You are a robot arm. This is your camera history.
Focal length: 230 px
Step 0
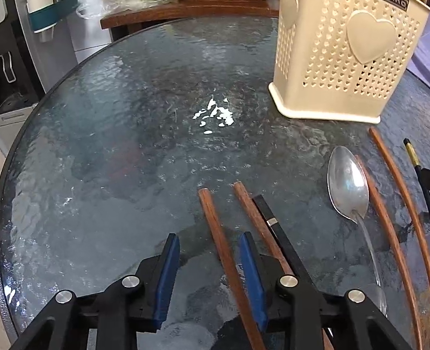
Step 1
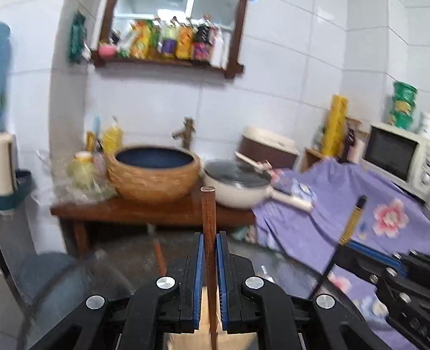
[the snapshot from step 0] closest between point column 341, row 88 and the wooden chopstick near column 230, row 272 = the wooden chopstick near column 230, row 272
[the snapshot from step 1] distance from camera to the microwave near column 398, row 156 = 31.2 inches
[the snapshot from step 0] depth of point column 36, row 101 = 20.8 inches
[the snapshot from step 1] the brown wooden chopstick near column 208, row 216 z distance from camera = 4.5 inches
